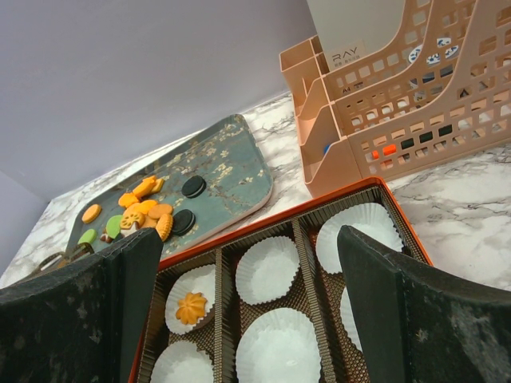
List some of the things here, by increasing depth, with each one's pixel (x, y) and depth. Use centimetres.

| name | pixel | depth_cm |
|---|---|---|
| brown compartment box | [315, 293] | 29.6 |
| white paper cup | [280, 345] | 31.9 |
| white paper cup | [181, 361] | 35.2 |
| white paper cup | [372, 219] | 35.3 |
| white paper cup | [267, 272] | 38.2 |
| white paper cup | [202, 278] | 42.1 |
| black sandwich cookie | [184, 220] | 51.8 |
| green tray | [238, 177] | 54.6 |
| orange cookie | [127, 221] | 55.2 |
| orange cookie | [158, 211] | 56.1 |
| black sandwich cookie | [195, 186] | 57.1 |
| orange cookie | [143, 207] | 58.1 |
| green round cookie | [112, 226] | 58.9 |
| orange cookie | [146, 186] | 63.1 |
| orange cookie | [127, 199] | 63.9 |
| green round cookie | [89, 236] | 64.0 |
| orange cookie | [159, 183] | 64.3 |
| orange cookie | [93, 211] | 70.0 |

